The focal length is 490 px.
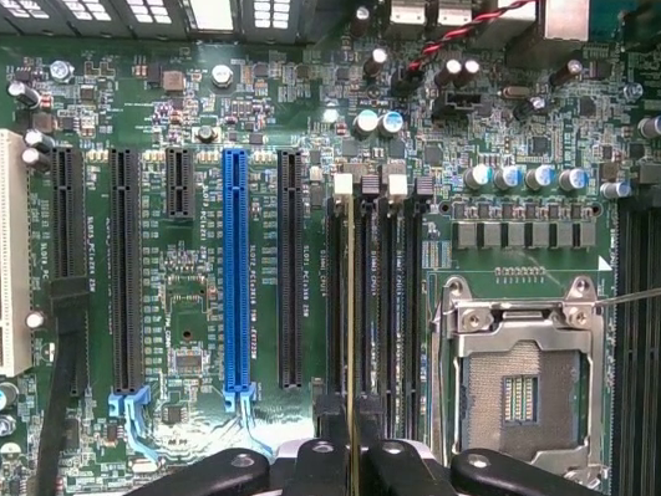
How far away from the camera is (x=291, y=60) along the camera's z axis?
0.640 feet

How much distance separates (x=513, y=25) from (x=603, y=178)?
0.078 meters

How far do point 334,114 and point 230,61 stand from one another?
45 millimetres

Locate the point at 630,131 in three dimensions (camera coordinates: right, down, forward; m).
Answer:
(0.130, -0.051, 0.214)

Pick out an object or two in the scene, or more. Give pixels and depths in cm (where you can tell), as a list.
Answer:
- empty processor socket (522, 393): 20.6 cm
- ram (350, 307)

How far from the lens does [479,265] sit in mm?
206

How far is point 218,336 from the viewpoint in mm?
192

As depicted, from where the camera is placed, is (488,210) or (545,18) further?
(488,210)

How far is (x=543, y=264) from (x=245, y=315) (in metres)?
0.126

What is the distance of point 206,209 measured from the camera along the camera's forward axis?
0.626ft

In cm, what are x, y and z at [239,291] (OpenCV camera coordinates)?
(-3.5, 1.7, 18.7)

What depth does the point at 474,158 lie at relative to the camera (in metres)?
0.205

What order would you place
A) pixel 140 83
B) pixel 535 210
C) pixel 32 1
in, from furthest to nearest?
pixel 535 210
pixel 140 83
pixel 32 1

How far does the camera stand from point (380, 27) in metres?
0.196

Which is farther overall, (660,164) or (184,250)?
(660,164)

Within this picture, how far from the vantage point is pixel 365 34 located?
0.198 meters

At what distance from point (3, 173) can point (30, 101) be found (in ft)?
0.097

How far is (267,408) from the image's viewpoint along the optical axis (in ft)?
0.639
